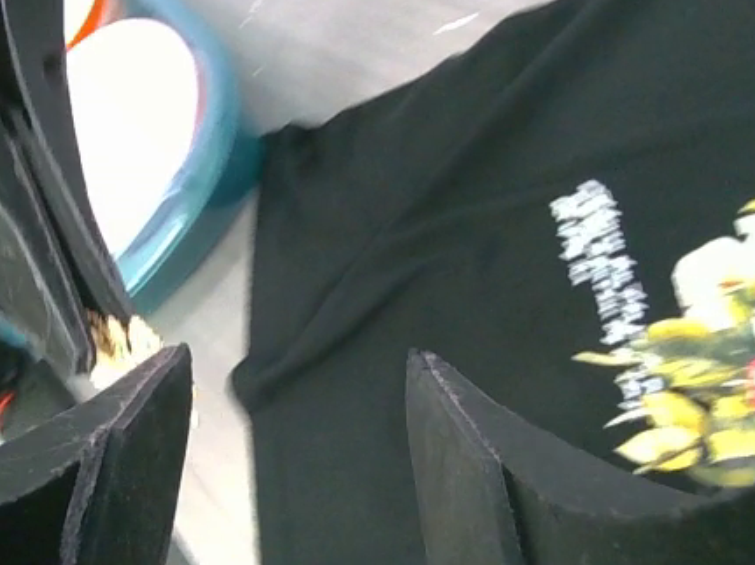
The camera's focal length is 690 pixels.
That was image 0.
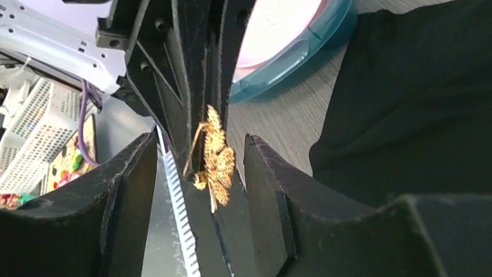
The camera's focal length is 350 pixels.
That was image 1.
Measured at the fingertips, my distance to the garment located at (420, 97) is 28 cm.
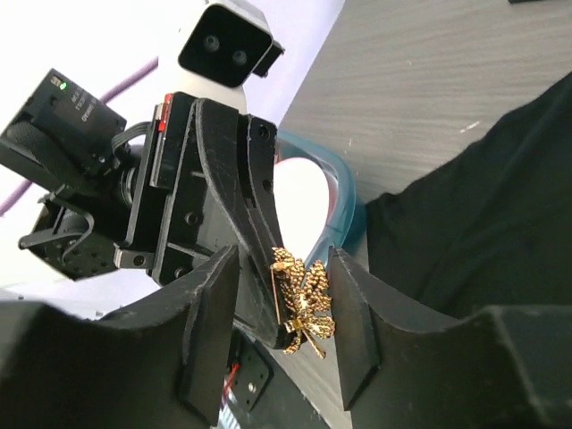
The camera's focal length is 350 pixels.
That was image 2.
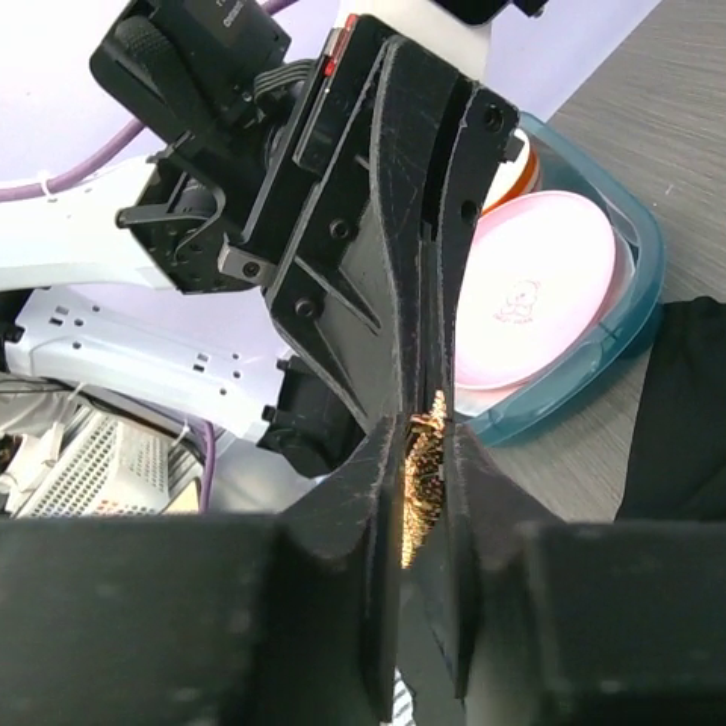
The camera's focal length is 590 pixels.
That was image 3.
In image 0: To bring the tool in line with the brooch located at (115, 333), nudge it left.
